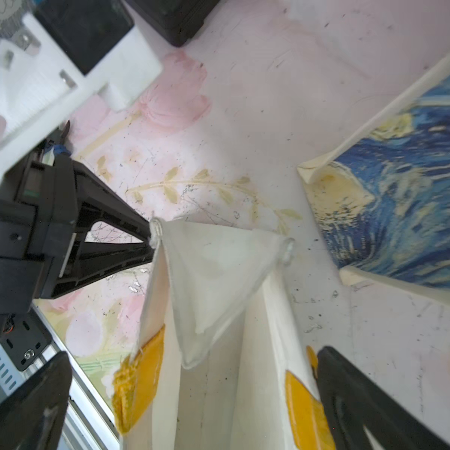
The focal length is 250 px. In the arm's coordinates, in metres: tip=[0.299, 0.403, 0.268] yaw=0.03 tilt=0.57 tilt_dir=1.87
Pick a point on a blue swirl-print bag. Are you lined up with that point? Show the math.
Blue swirl-print bag: pixel (442, 194)
Spot straight below the gripper: (223, 276)
Error right in the picture: about 0.167 m
Error up in the picture: about 0.077 m
Picture right, in the arm's axes = (cos(yaw), sin(yaw)) = (cos(0.03), sin(0.03)) = (1.000, 0.030)
Picture up, in the arm's axes = (-sin(yaw), cos(yaw)) = (-0.030, 1.000)
Move = error right * picture right + error up * picture up = 0.167 * (1.000, 0.030) + 0.077 * (-0.030, 1.000) = (0.165, 0.082) m
Target = tip + move = (0.299, 0.403) + (0.165, 0.082) = (0.464, 0.485) m
Distance to move = sqrt(0.165^2 + 0.082^2) = 0.184 m
Lined up (within 0.02 m)? 0.184 >= 0.02, so no
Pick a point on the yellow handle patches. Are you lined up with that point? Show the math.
Yellow handle patches: pixel (142, 374)
Spot straight below the gripper: (223, 276)
Error right in the picture: about -0.027 m
Error up in the picture: about -0.016 m
Picture right, in the arm's axes = (cos(yaw), sin(yaw)) = (cos(0.03), sin(0.03)) = (1.000, 0.030)
Picture up, in the arm's axes = (-sin(yaw), cos(yaw)) = (-0.030, 1.000)
Move = error right * picture right + error up * picture up = -0.027 * (1.000, 0.030) + (-0.016) * (-0.030, 1.000) = (-0.027, -0.017) m
Target = tip + move = (0.299, 0.403) + (-0.027, -0.017) = (0.272, 0.386) m
Distance to move = sqrt((-0.027)^2 + (-0.017)^2) = 0.032 m
Lined up (within 0.02 m)? 0.032 >= 0.02, so no
